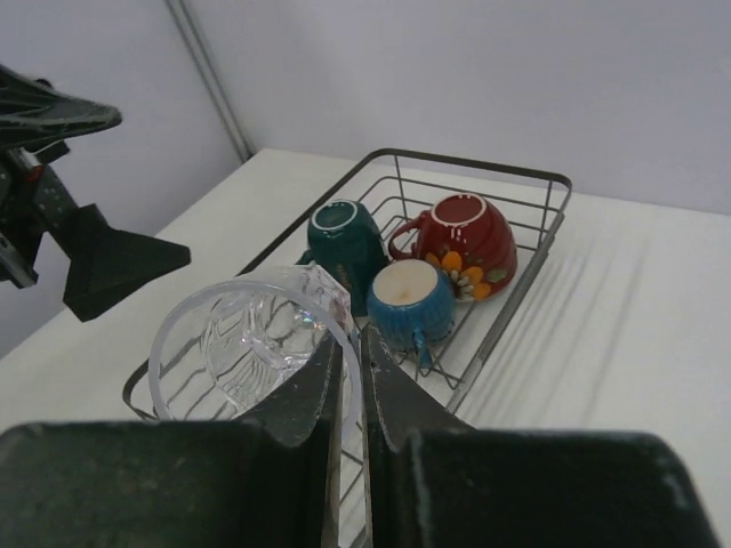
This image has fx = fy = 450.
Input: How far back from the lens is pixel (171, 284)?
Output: 65.6 cm
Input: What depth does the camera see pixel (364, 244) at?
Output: 44.2 cm
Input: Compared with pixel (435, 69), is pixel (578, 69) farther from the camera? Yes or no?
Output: no
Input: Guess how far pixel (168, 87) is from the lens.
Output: 78.1 cm
